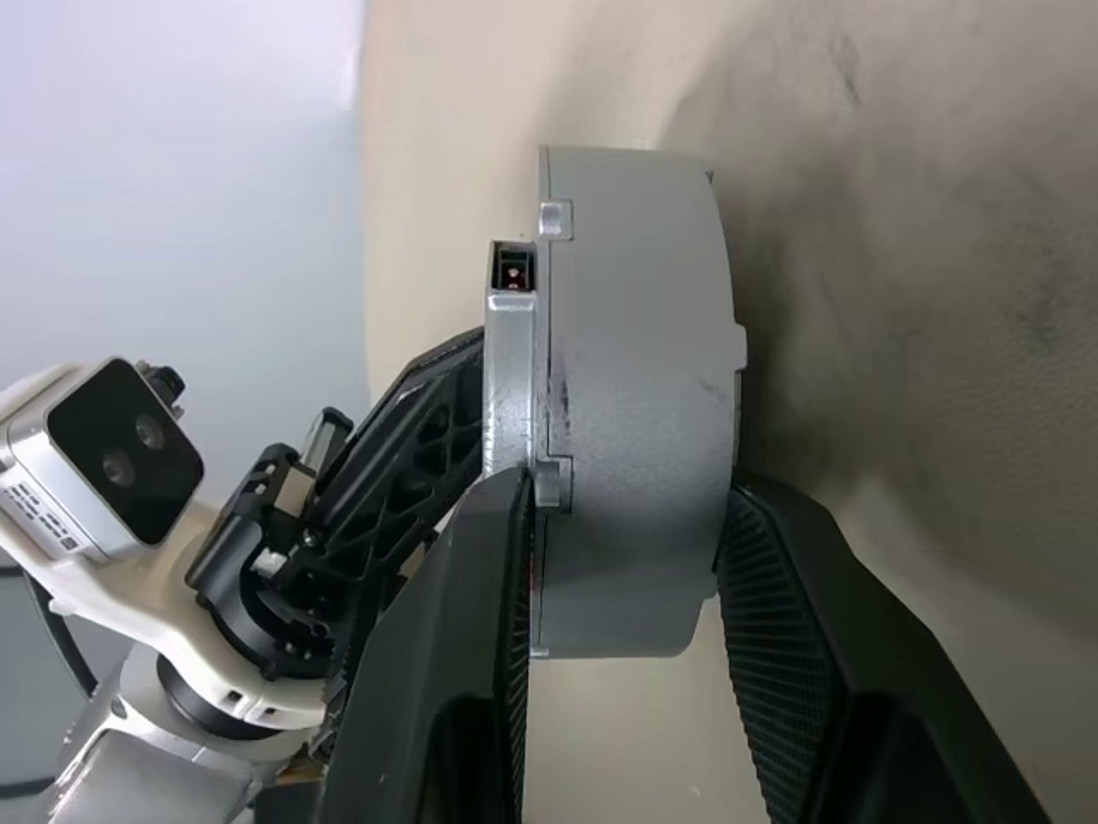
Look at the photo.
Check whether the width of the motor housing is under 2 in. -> Yes
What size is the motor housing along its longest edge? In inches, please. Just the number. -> 3.0
